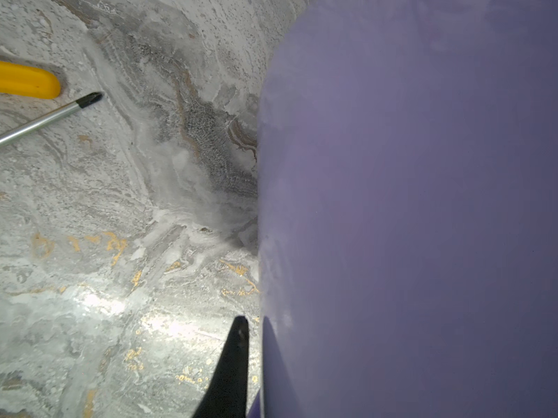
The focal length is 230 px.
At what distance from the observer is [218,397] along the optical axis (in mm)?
63

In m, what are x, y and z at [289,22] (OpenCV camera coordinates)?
(0.008, -0.141, 0.185)

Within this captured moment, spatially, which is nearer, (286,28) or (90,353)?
(90,353)

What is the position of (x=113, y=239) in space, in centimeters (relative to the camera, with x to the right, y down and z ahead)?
(-11.3, 2.0, 15.1)

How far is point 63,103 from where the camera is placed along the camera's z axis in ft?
0.44

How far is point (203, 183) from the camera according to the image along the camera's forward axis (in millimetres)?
171

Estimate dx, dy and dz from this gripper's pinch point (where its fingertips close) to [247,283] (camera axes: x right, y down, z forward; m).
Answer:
(-0.018, 0.009, 0.095)

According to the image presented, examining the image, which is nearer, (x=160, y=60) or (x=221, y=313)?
(x=160, y=60)

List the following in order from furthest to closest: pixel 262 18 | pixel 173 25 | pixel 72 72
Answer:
pixel 262 18 → pixel 173 25 → pixel 72 72

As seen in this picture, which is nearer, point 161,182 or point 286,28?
point 161,182

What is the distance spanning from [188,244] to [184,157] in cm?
6.0

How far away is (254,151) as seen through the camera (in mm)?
183

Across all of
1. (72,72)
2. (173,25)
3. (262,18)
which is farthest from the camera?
(262,18)

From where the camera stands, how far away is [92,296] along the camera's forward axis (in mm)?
150

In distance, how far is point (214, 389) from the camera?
66mm

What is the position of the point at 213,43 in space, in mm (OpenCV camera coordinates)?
(-49, -114, 165)

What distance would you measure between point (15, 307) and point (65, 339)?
35 mm

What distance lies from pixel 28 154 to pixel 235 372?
6.65 inches

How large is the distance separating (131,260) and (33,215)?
62mm

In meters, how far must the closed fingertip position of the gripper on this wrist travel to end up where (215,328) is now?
0.11

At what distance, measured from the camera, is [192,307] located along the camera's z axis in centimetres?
17.6

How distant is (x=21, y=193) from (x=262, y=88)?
0.565 feet

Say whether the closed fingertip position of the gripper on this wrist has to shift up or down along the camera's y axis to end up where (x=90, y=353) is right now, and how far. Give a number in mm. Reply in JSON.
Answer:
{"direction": "down", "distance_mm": 46}

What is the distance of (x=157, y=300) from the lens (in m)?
0.17

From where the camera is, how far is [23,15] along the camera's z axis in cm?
12.4
